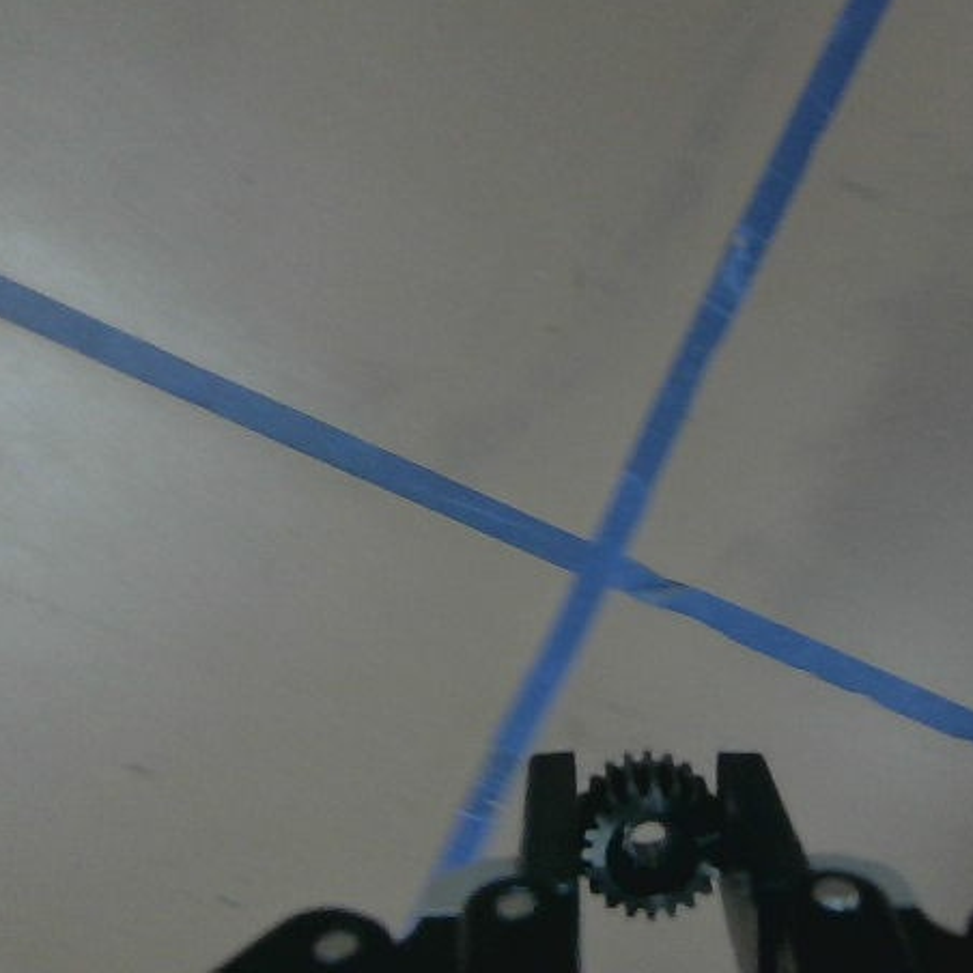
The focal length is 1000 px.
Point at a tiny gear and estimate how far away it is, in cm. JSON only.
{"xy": [651, 823], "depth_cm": 13.8}
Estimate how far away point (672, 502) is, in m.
0.267
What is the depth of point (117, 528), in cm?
26.3
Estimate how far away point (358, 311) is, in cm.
25.5
